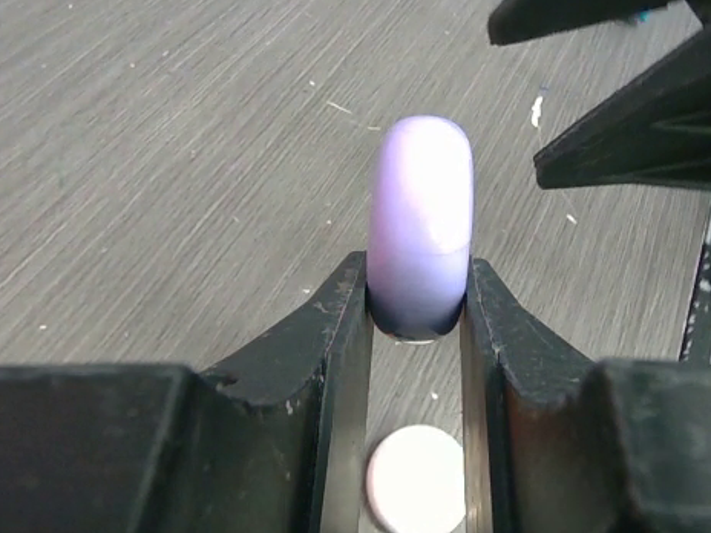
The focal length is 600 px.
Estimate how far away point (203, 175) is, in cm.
33.4
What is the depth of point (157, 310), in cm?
29.0
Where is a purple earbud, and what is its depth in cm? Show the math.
Location: (422, 219)
Opposite edges: (409, 341), (431, 117)
Apparent span = sqrt((431 - 409)^2 + (341 - 117)^2) = 225 px
Actual span: about 4.5 cm
Depth = focal length * actual span / apparent span = 600 * 4.5 / 225 = 12.0 cm
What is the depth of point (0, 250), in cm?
28.1
